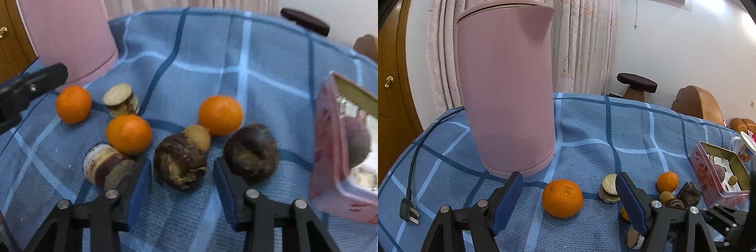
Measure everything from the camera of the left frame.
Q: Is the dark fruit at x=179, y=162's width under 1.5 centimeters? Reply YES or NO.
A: NO
